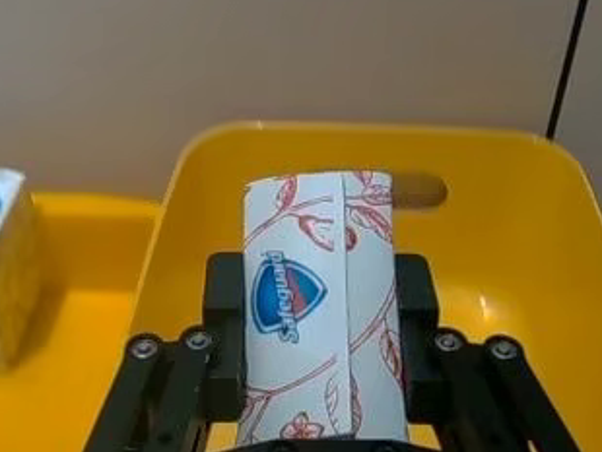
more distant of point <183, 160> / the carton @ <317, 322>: Point <183, 160>
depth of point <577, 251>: 384 millimeters
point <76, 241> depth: 438 millimeters
